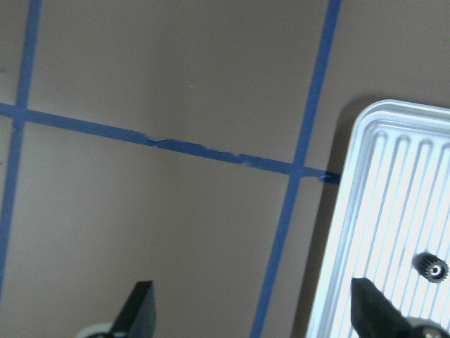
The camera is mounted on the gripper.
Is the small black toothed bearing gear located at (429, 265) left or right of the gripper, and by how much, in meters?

With respect to the gripper tips, the lateral displacement of the small black toothed bearing gear located at (429, 265) is 0.162 meters right.

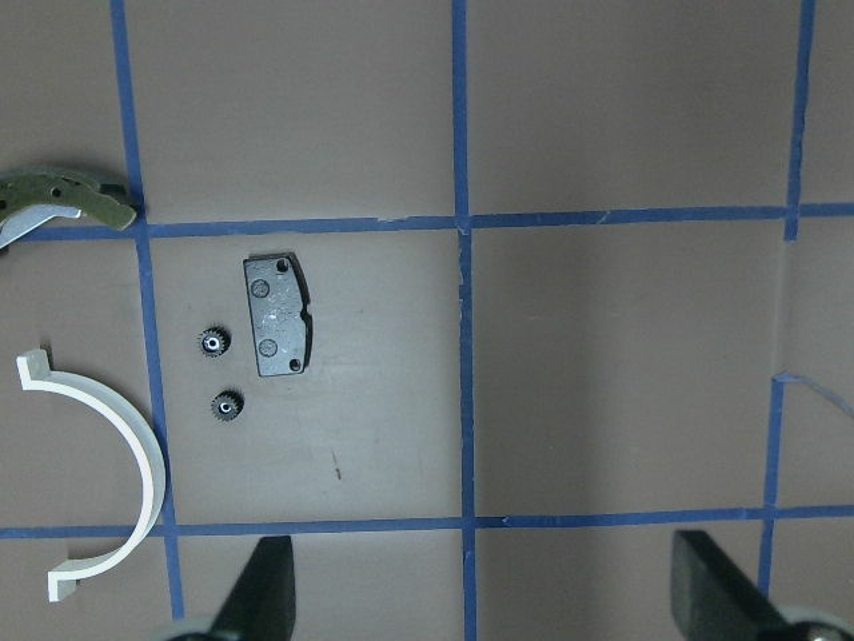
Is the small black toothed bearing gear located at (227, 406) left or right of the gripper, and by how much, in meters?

With respect to the gripper tips, the lateral displacement of the small black toothed bearing gear located at (227, 406) is 0.171 meters left.

